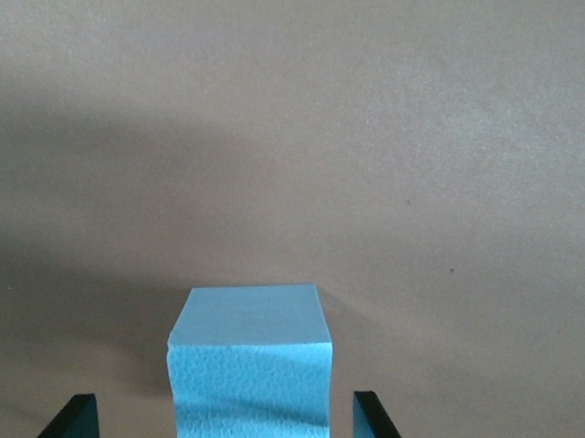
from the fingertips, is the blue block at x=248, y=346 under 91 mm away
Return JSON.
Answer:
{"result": true}
